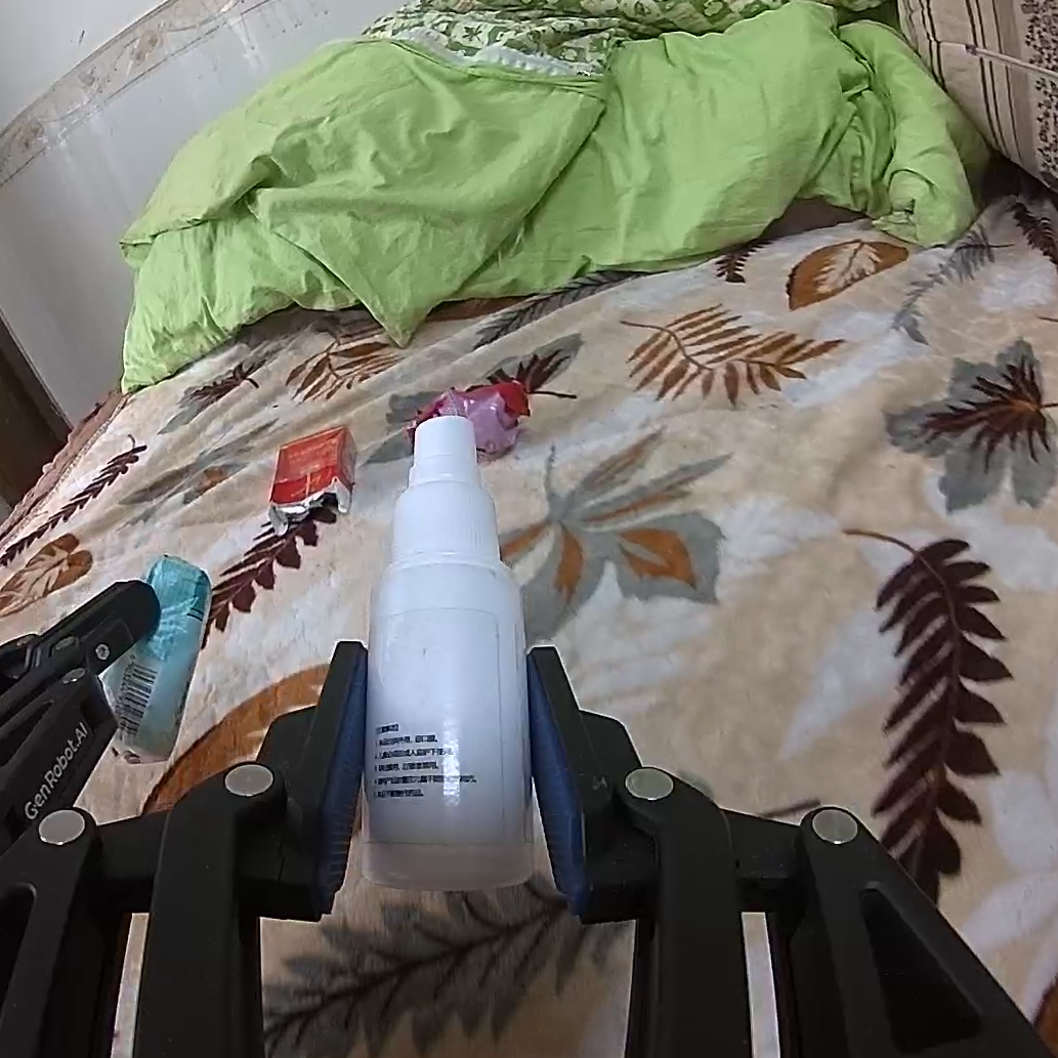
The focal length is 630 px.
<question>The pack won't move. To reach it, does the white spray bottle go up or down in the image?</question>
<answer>up</answer>
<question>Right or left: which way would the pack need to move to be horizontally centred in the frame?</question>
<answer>right</answer>
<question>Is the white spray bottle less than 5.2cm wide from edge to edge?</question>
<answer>Yes.</answer>
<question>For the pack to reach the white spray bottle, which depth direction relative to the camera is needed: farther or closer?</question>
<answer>closer</answer>
